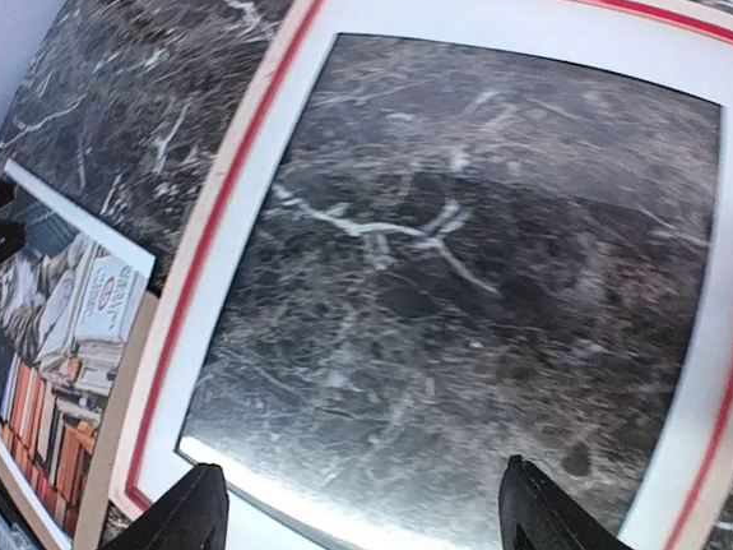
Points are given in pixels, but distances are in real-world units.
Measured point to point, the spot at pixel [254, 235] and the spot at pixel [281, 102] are 9.6 cm apart.
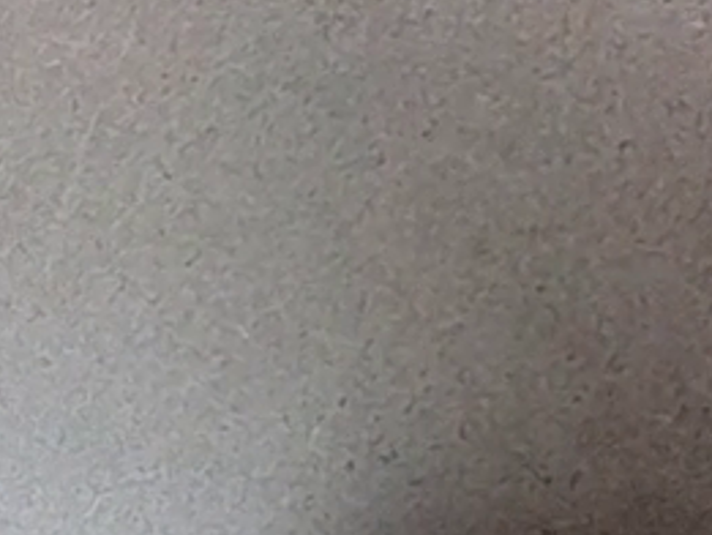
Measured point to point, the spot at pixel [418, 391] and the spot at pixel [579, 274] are 2.5 cm apart.
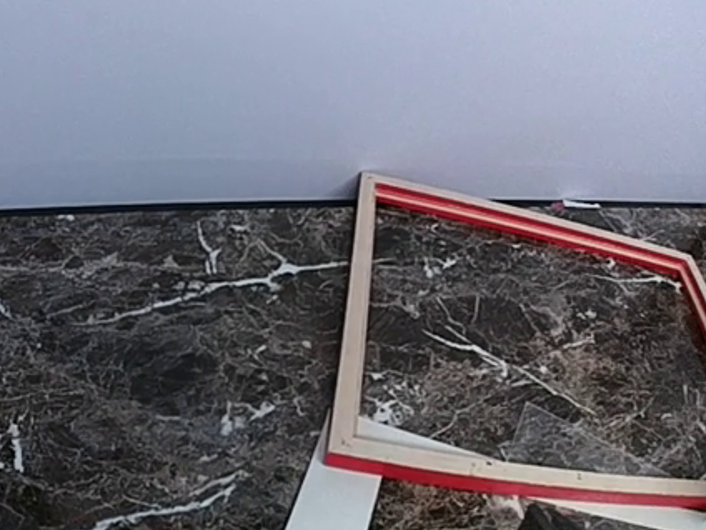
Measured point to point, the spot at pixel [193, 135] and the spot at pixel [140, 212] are 9.1 cm apart.
